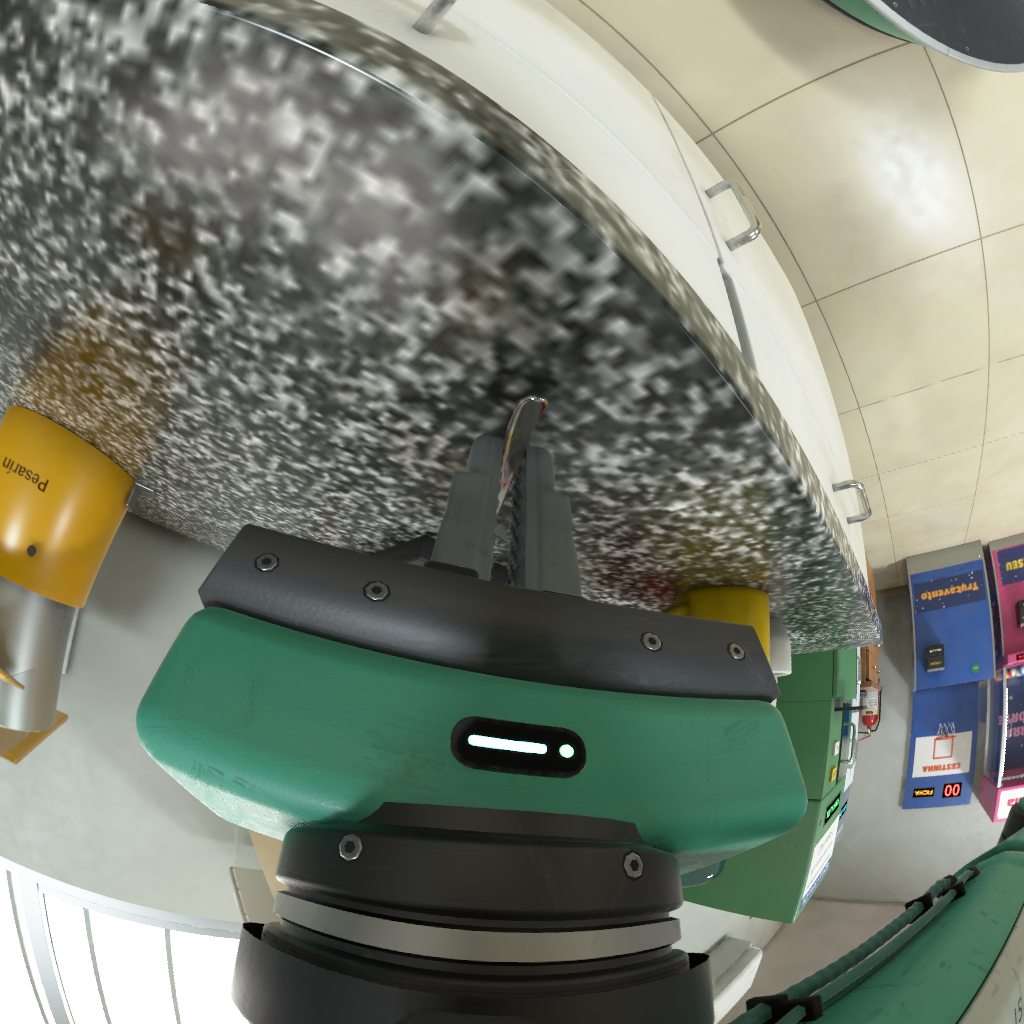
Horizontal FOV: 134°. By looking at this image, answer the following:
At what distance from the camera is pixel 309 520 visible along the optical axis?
30.4 centimetres

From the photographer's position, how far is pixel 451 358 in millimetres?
128

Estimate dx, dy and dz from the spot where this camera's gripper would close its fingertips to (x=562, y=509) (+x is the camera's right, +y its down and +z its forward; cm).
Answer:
(1.6, 1.7, -3.5)

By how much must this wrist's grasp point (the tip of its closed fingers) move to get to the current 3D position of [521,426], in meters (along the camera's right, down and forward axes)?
(0.004, -0.010, -0.021)

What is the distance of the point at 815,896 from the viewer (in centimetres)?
197.6

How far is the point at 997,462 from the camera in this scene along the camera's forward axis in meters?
1.091

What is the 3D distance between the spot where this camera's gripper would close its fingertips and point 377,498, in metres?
0.109

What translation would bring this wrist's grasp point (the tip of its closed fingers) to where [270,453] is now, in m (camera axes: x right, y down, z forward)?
(-0.128, -0.013, 0.045)

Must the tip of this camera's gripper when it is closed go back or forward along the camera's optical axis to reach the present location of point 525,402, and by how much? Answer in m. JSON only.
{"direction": "back", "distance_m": 0.035}

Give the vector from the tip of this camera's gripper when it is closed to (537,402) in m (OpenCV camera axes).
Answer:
(0.009, -0.015, -0.035)

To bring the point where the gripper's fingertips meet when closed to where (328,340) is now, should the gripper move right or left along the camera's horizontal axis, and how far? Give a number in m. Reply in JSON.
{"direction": "left", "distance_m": 0.058}

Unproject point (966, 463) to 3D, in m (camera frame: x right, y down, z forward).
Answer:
(2.010, -0.214, 1.184)

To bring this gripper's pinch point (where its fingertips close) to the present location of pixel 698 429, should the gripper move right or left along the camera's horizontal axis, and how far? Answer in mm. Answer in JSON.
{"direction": "right", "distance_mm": 65}

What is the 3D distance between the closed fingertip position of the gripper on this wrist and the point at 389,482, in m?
0.083

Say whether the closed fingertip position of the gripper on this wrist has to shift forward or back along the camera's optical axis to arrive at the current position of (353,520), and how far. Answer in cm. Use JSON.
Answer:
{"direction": "forward", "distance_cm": 12.2}

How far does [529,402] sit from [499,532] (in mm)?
118

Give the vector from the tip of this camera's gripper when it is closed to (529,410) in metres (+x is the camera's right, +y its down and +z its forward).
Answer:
(0.007, -0.013, -0.030)

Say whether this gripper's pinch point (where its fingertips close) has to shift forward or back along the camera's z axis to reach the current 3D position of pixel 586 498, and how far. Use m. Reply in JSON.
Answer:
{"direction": "forward", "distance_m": 0.038}
